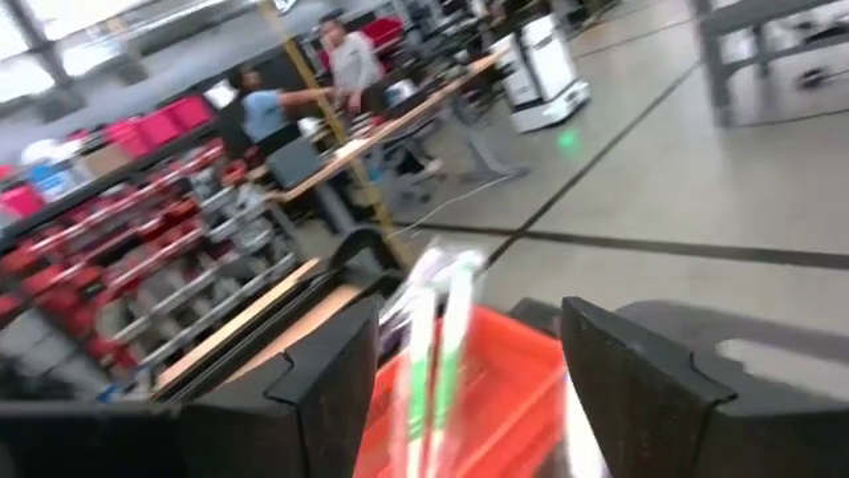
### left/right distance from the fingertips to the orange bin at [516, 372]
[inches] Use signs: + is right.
1.9

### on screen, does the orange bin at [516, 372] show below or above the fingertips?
below

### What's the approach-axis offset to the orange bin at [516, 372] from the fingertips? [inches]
5.6

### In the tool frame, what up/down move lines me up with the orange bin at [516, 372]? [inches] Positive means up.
-5.0

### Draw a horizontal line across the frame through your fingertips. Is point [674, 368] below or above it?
below

